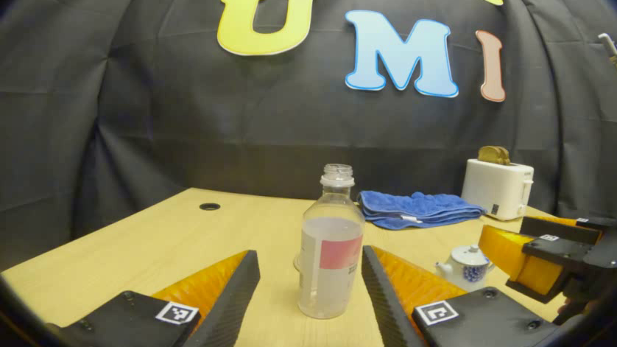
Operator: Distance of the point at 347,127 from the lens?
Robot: The point at 347,127 appears at a camera distance of 64.8 centimetres.
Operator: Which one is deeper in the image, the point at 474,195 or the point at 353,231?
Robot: Seen from the camera, of the point at 353,231 and the point at 474,195 the further one is the point at 474,195.
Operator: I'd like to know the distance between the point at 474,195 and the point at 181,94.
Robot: The distance from the point at 474,195 to the point at 181,94 is 99.0 centimetres.
